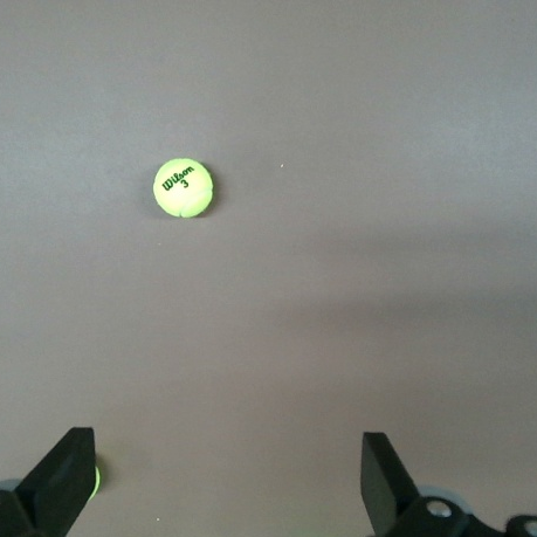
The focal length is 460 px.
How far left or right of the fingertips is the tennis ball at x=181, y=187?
2.9 inches to the left
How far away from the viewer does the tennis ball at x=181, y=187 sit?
20.0 inches
